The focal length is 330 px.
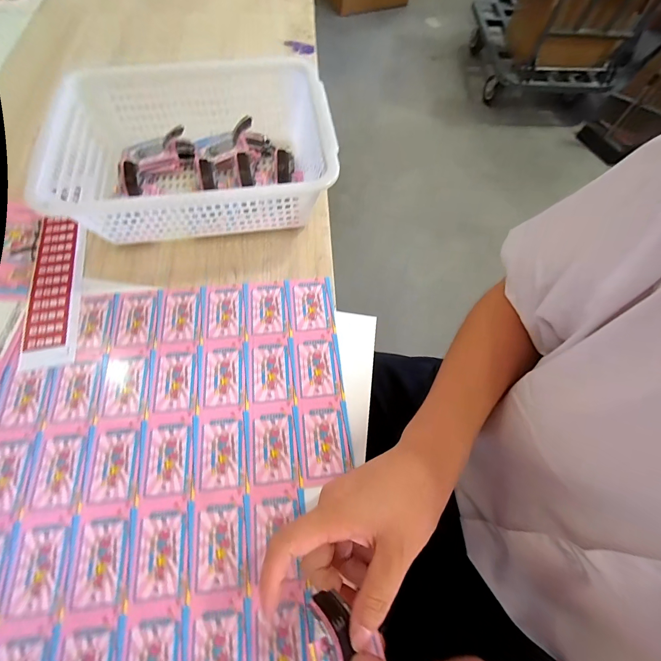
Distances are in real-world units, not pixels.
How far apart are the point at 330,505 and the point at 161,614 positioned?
0.200 meters

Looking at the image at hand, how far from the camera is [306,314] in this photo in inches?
16.51

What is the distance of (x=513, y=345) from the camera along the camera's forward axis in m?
0.331

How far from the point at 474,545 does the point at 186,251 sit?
51.9 centimetres

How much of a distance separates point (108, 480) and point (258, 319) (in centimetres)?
23.1

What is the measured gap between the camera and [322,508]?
9.33 inches

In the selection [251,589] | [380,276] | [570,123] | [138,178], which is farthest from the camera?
[570,123]

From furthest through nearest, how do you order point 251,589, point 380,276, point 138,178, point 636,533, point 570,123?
point 570,123
point 380,276
point 138,178
point 251,589
point 636,533

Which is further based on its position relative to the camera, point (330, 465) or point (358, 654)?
point (330, 465)

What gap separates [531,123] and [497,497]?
84.46 inches

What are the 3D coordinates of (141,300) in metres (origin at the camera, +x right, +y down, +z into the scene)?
(-0.245, -0.039, 0.419)

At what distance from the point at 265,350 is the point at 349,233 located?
1.110m

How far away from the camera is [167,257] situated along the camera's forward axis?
446 mm

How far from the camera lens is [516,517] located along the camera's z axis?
0.320 meters

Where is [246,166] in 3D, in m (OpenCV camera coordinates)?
(-0.120, -0.233, 0.466)

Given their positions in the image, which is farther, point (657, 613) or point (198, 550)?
point (198, 550)

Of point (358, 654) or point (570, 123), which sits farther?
point (570, 123)

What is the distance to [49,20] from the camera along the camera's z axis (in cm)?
70.6

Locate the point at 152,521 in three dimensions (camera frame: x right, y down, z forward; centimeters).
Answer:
(-17.4, 18.7, 31.5)

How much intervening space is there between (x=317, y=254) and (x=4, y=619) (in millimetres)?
484

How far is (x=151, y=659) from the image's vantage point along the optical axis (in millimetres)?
272

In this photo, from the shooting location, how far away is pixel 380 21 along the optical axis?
2078mm

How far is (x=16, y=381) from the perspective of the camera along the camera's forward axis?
0.369m
